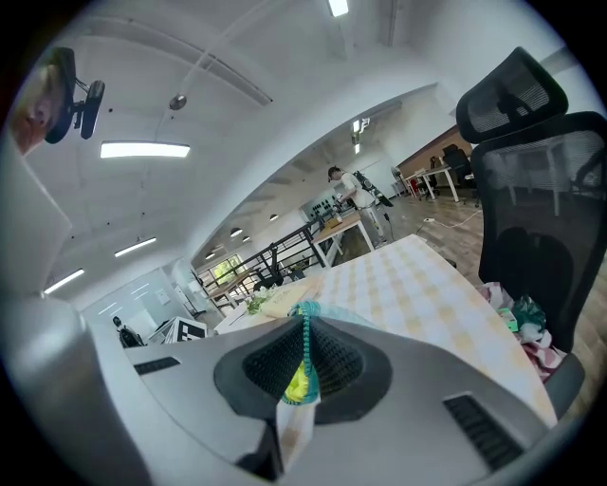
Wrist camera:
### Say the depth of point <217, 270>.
Approx. 4.67 m.

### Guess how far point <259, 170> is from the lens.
Approx. 2.56 m.

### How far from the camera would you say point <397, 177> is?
Approx. 4.42 m.

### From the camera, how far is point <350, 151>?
Approx. 4.54 m.

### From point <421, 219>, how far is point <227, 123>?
Approx. 4.45 m.

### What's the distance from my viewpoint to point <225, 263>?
Approx. 4.69 m.

